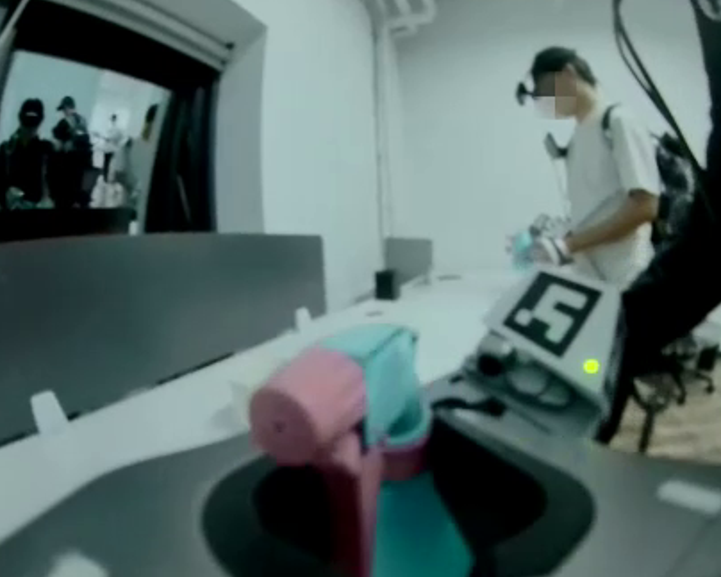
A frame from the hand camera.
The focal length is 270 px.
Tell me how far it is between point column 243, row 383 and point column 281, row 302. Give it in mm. 374 millimeters.
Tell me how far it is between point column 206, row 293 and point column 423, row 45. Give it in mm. 2401 millimeters.
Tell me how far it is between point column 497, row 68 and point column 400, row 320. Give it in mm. 2043 millimeters.
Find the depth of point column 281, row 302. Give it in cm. 63.4 centimeters.
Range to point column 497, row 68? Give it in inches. 57.7 inches.
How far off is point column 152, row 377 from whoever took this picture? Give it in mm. 377 millimeters.
